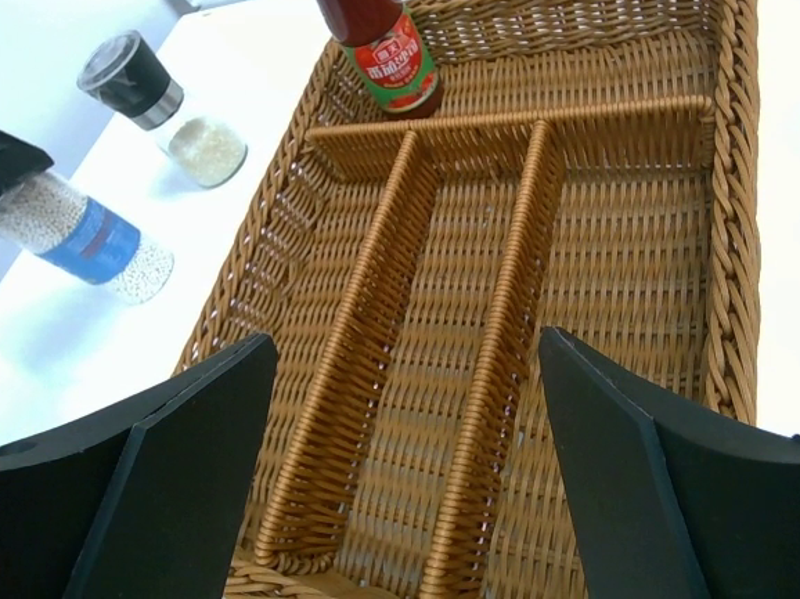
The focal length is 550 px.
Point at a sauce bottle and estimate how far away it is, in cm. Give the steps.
Location: (368, 18)
Endpoints: (333, 37), (403, 2)
Size in the image = √((403 - 333)² + (37 - 2)²) = 78 px
Actual size ≈ 5.0 cm
Distance from the camera = focal length · actual size / size in the image = 550 · 5.0 / 78 = 35.3 cm
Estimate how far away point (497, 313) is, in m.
0.255
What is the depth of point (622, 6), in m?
0.353
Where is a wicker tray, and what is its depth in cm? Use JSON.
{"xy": [575, 191], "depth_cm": 33.1}
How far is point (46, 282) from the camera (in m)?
0.545
